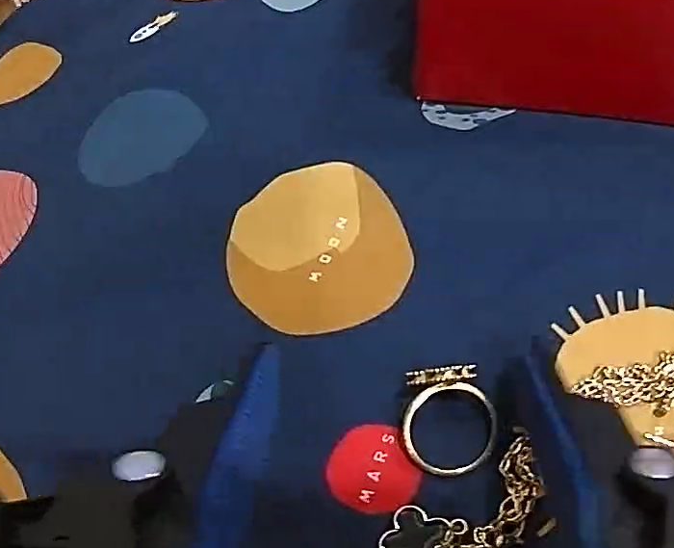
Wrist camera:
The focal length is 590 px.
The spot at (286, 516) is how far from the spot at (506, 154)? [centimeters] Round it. 11 cm
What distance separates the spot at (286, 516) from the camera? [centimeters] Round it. 11 cm
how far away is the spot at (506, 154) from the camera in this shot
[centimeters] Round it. 16 cm
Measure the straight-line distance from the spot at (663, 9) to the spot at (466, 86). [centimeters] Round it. 6 cm
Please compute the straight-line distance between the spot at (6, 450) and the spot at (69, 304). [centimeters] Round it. 4 cm
